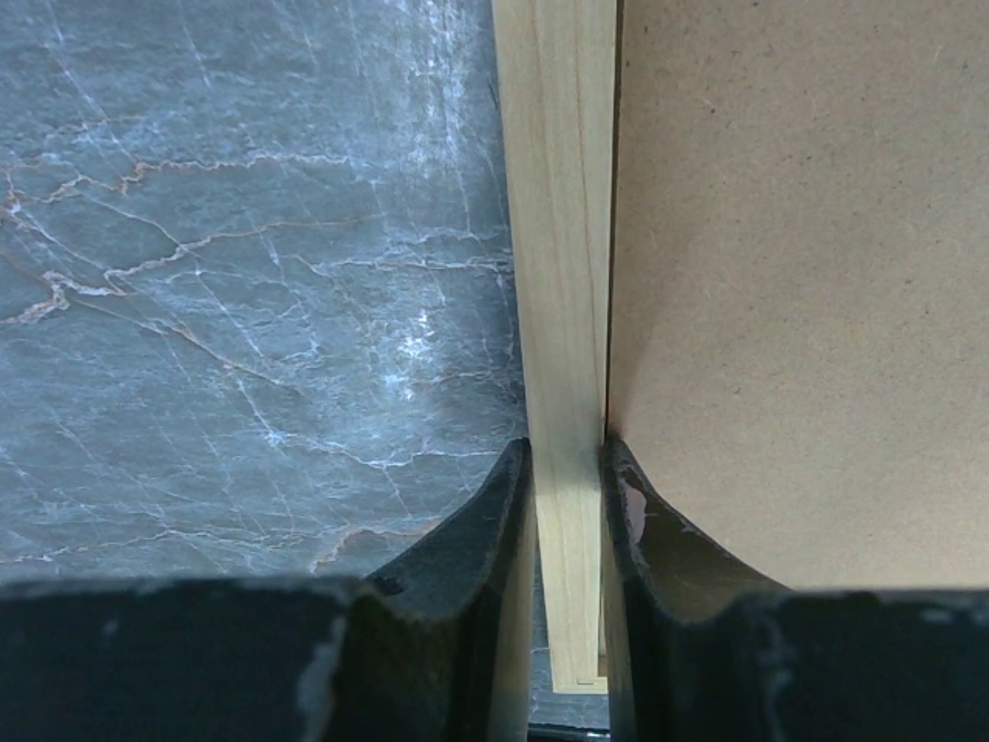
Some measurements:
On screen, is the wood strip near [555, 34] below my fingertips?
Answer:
No.
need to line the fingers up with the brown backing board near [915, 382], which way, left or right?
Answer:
Right.
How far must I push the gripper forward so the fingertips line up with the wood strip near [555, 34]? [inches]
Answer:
The wood strip near [555, 34]: 0.5 inches.
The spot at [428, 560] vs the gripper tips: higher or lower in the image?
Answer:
The spot at [428, 560] is lower in the image.
